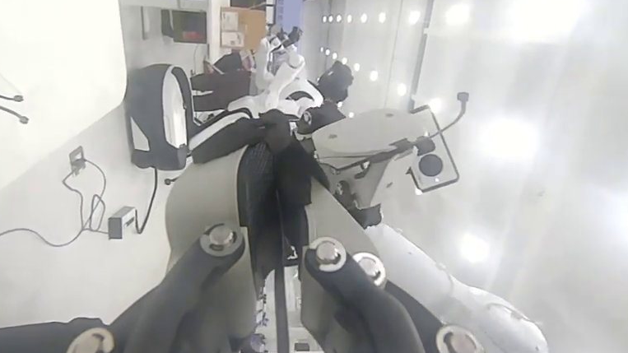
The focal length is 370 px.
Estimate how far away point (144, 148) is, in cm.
232.9
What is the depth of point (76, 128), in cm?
43.3
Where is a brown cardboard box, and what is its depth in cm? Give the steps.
Position in the image: (244, 27)
Opposite edges: (244, 8), (244, 49)
Size in the image = 49 − 8 = 41 px
Real size ≈ 23.0 cm
Depth = focal length × real size / size in the image = 370 × 23.0 / 41 = 207.6 cm
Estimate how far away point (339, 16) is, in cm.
668.0
